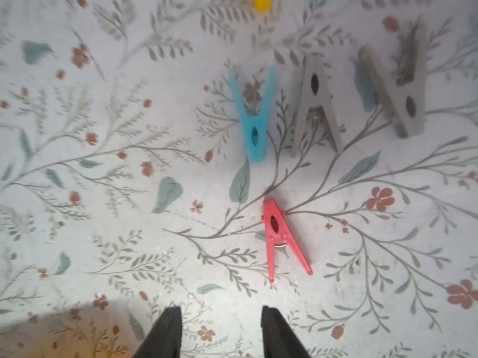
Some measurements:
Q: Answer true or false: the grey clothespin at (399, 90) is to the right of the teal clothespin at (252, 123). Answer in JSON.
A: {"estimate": "true"}
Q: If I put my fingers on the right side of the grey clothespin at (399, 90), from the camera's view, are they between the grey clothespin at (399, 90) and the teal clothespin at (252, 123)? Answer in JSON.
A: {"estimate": "no"}
